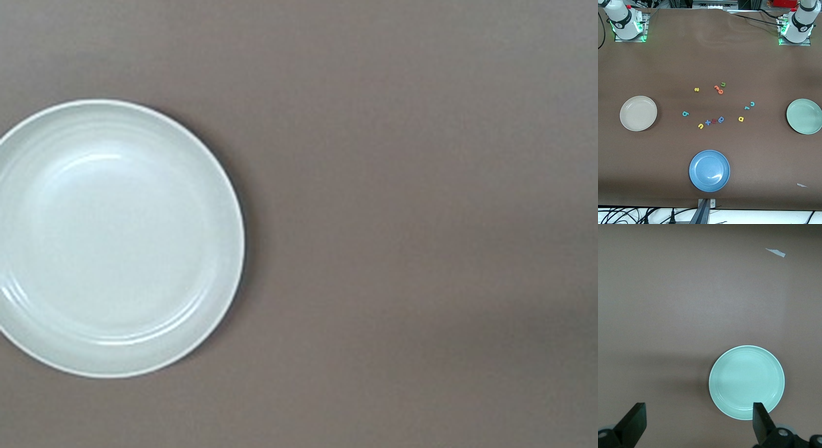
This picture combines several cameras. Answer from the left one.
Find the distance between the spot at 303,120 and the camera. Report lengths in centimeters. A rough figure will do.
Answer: Around 53 centimeters.
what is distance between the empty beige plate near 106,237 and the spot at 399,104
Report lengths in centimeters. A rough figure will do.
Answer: Around 23 centimeters.
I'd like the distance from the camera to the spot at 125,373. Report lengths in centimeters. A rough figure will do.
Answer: Around 55 centimeters.
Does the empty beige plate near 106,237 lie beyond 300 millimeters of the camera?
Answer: Yes.
